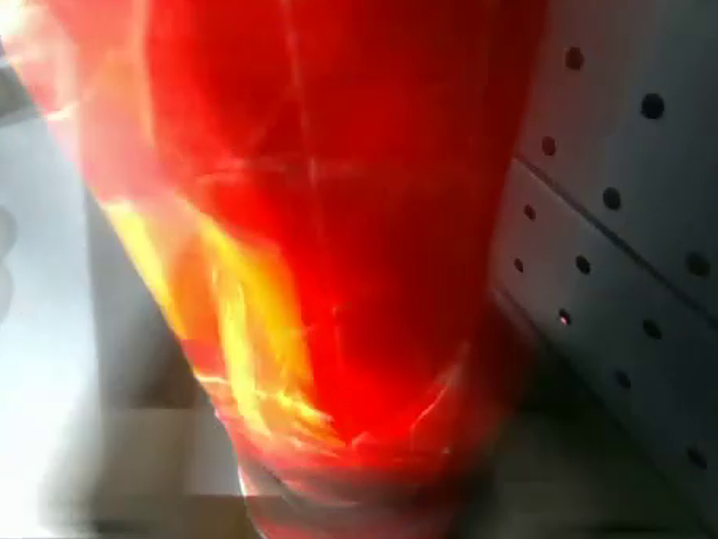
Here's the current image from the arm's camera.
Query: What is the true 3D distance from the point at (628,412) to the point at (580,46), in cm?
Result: My estimate is 10.4 cm.
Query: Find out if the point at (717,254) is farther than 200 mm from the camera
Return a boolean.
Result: False
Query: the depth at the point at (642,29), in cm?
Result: Close to 11.6 cm.
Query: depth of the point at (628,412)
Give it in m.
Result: Looks like 0.163 m.
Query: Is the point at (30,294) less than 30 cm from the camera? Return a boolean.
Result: True
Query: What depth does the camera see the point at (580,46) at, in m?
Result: 0.132 m, roughly.
